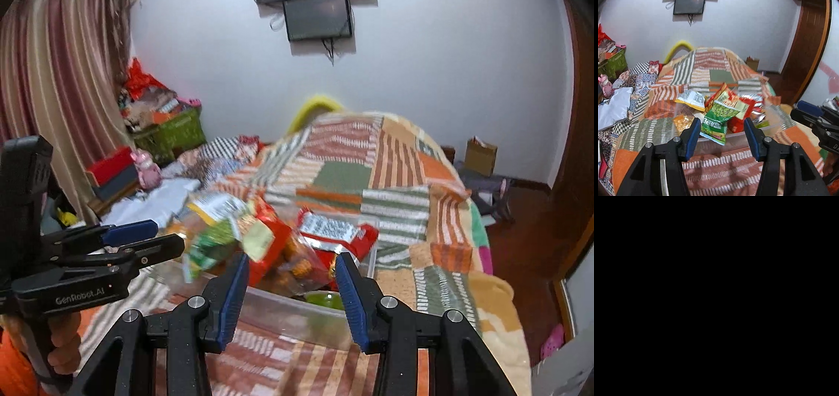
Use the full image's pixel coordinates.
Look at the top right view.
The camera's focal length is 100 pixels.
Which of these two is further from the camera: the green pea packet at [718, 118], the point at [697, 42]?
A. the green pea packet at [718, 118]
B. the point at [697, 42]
B
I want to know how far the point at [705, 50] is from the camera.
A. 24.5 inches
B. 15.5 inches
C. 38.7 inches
A
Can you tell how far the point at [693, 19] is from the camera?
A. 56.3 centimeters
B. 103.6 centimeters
B
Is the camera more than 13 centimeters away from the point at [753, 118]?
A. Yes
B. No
A
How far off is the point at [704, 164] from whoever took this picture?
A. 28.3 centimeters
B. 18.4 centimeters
B
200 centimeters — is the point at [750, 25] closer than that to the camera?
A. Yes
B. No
A
